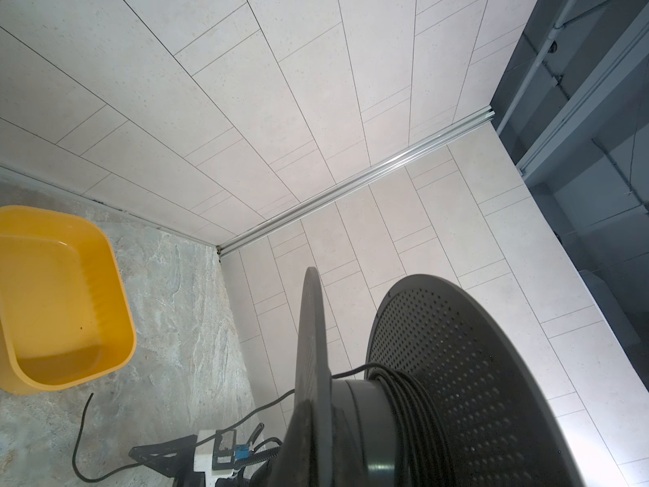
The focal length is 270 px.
Could you estimate how far the spot at column 288, row 32 is from the camera? In cm, please. No need to be exact.
44cm
distance from the spot at column 73, row 146 to the spot at column 449, row 18? In cm, please. No need to be exact.
70cm
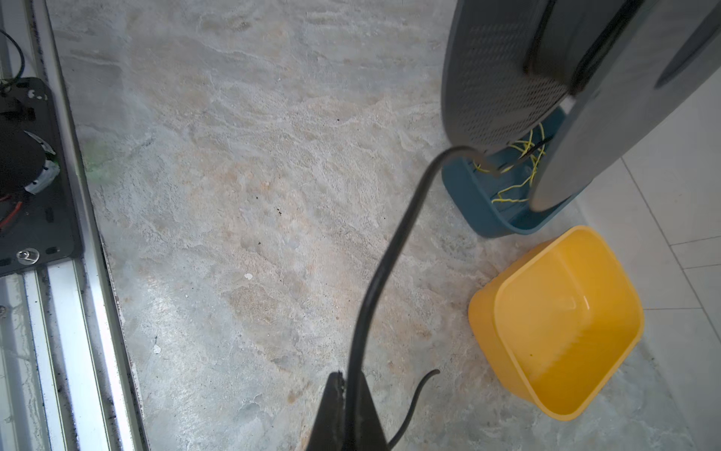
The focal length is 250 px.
Could you estimate how far the spot at column 271, row 228 is from the camera? In cm, please. No need to be exact.
32cm
distance from the spot at column 61, row 213 to the spot at column 579, row 231? In cm, please. No need to be exact.
65cm
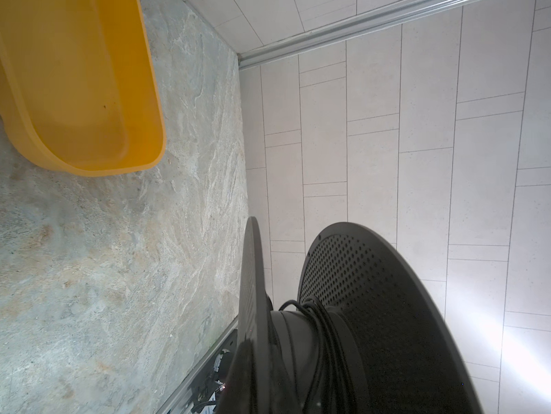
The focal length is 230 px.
Could you estimate how far the spot at column 485, row 284 is from the camera? In cm, please. No need to be exact.
66cm
distance from the spot at column 109, row 303 to the yellow tub at pixel column 76, row 90? In cm, please. No need to be exact.
26cm
